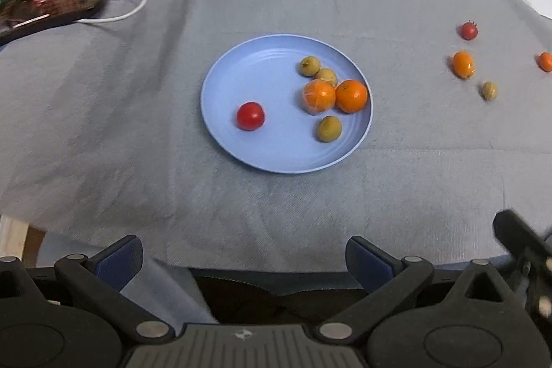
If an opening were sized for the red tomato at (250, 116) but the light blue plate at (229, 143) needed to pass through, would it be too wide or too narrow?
Too narrow.
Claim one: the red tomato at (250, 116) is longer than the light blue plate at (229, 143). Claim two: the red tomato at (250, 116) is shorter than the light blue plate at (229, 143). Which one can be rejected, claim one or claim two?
Claim one.
